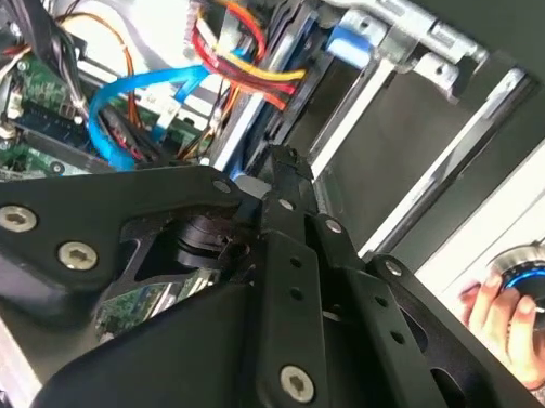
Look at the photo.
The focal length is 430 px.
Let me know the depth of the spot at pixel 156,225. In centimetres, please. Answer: 9 centimetres
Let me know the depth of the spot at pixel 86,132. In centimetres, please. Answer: 32 centimetres
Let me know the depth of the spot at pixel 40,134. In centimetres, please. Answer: 30 centimetres
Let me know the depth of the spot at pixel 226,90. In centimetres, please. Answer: 28 centimetres
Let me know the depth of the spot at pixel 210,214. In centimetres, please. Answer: 11 centimetres
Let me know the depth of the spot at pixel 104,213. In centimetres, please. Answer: 8 centimetres
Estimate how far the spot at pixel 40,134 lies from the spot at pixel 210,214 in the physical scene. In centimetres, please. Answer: 25 centimetres
